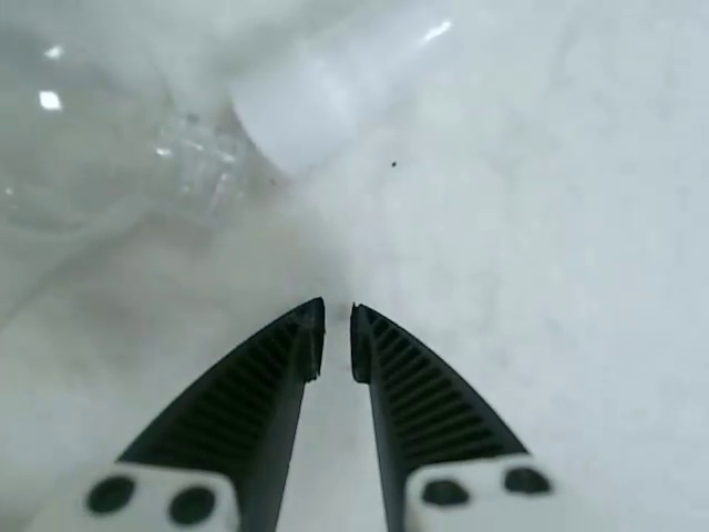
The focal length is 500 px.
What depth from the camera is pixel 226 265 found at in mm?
129

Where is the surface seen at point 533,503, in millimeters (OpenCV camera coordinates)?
(25, 35, 74)

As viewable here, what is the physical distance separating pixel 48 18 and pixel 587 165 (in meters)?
0.128

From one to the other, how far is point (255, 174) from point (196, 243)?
24 mm

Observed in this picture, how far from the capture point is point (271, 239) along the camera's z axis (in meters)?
0.126

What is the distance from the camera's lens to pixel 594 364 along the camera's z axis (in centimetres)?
13.8

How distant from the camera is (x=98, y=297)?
0.131 meters

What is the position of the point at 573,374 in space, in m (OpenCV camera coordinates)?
(0.057, 0.030, 0.139)

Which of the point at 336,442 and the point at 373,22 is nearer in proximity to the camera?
the point at 373,22

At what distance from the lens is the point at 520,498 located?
75 millimetres

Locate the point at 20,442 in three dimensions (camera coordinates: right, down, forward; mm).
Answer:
(-100, 51, 145)

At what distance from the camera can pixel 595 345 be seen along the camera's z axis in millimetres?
136

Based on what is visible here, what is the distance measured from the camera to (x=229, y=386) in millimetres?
100

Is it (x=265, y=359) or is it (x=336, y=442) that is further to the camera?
(x=336, y=442)

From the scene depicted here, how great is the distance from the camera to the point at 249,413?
93mm

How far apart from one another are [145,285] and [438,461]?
0.088m

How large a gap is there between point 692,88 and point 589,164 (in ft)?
0.097

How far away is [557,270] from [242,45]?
9.3cm

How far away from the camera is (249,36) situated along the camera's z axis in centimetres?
11.0

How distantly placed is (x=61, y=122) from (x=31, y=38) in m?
0.019
